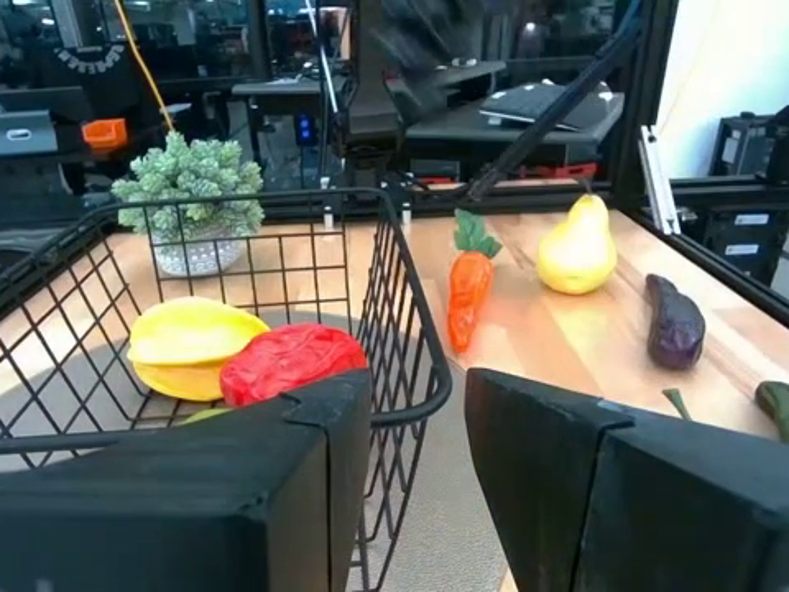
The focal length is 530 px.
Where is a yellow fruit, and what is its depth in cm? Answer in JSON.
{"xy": [577, 249], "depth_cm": 48.6}
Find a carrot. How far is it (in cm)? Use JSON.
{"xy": [472, 265], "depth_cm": 50.1}
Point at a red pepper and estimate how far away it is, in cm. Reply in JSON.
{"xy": [304, 352], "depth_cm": 31.6}
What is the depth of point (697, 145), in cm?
259.2
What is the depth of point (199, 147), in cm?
55.3
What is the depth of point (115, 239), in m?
0.717
